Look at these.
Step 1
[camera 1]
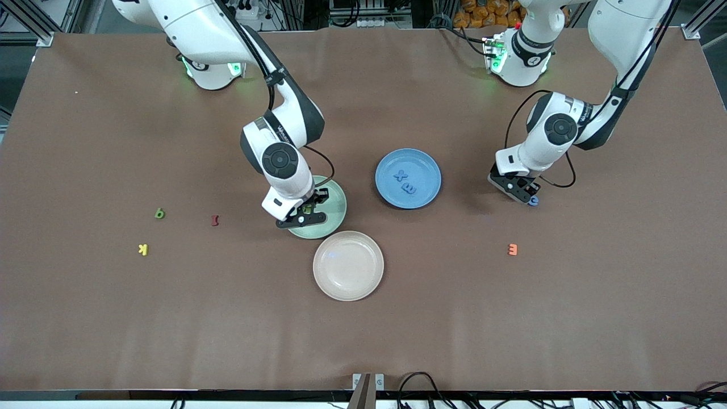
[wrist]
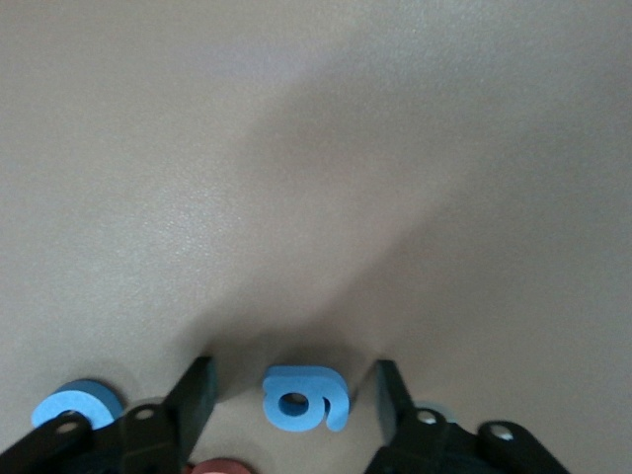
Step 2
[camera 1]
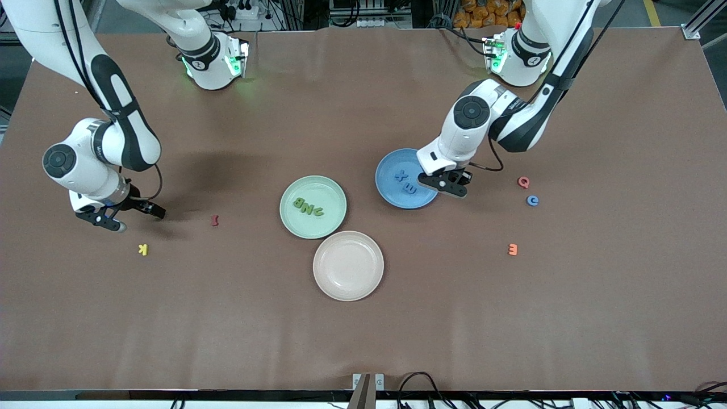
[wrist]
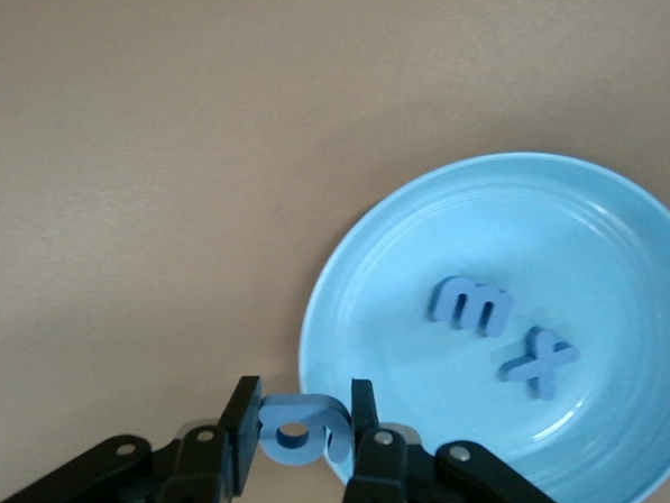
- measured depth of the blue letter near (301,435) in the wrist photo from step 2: 0.15 m
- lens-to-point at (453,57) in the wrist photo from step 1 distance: 0.13 m
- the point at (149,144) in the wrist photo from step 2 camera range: 0.22 m
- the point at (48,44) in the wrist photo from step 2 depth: 0.21 m
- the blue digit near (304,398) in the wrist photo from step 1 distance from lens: 0.15 m
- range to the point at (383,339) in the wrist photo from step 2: 0.22 m
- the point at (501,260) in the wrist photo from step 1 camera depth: 0.14 m
